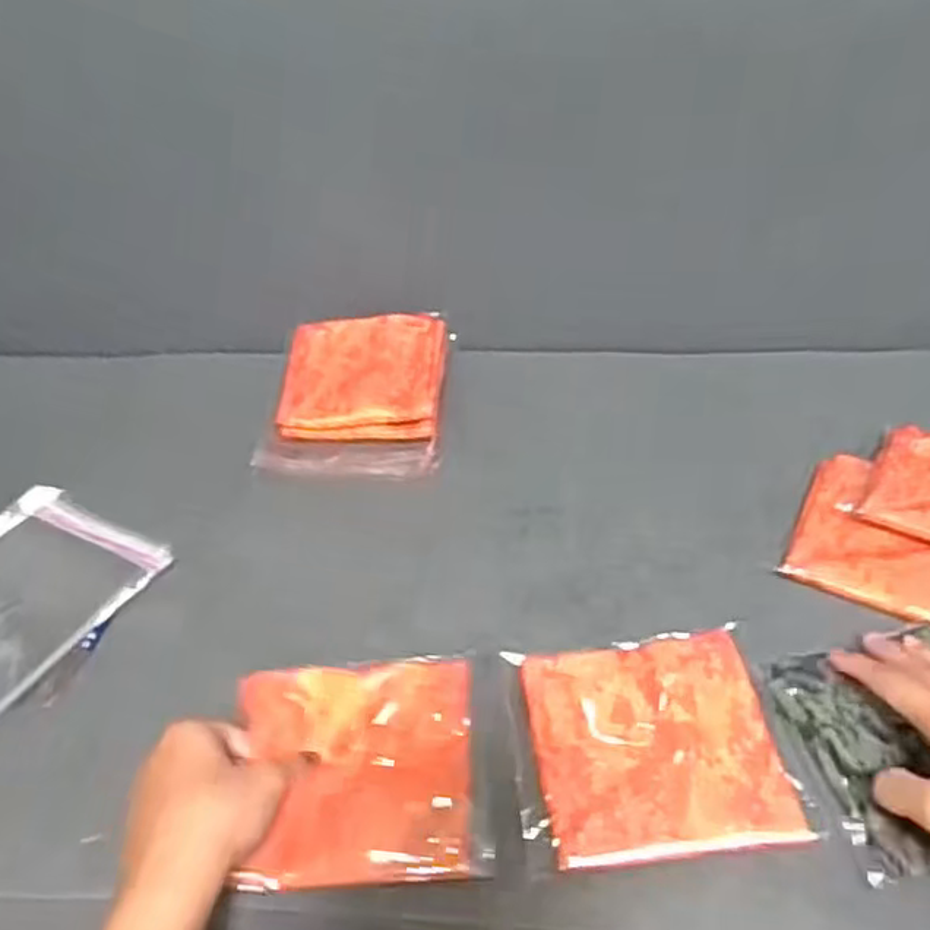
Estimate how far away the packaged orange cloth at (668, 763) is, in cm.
46.2
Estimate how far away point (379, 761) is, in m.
0.457
